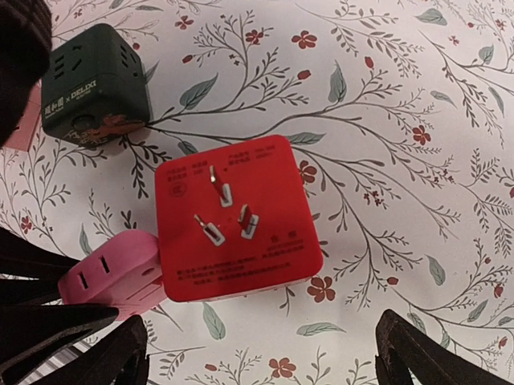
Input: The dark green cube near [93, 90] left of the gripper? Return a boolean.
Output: True
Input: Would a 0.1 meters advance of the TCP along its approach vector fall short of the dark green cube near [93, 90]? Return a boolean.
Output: False
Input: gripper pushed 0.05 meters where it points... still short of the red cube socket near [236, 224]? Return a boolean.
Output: False
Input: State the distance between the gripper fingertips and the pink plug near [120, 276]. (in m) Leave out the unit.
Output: 0.056
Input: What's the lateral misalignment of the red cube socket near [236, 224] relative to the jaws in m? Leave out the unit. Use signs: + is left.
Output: 0.009
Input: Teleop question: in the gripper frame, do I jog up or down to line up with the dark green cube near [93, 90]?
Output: up
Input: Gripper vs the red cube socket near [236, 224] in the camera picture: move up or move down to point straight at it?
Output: up
